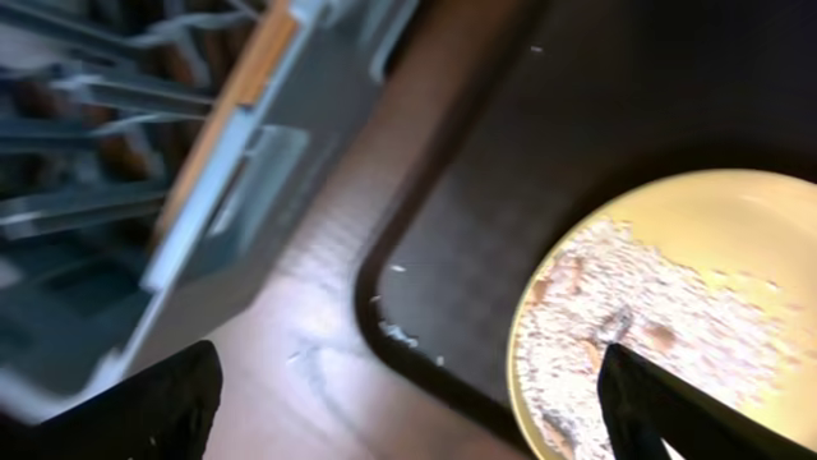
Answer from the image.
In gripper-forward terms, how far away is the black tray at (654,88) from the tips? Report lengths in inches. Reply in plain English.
Moving straight along its axis, the tool tip reaches the level of the black tray at (654,88) after 5.3 in.
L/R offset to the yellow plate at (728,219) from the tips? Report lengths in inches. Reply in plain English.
The lateral move that lines the hand up with the yellow plate at (728,219) is 6.1 in right.
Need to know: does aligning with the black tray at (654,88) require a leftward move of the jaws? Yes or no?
no
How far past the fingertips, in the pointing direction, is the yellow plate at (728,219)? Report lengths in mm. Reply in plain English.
The gripper's remaining advance to be level with the yellow plate at (728,219) is 110 mm.
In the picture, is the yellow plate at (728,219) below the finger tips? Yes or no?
No.
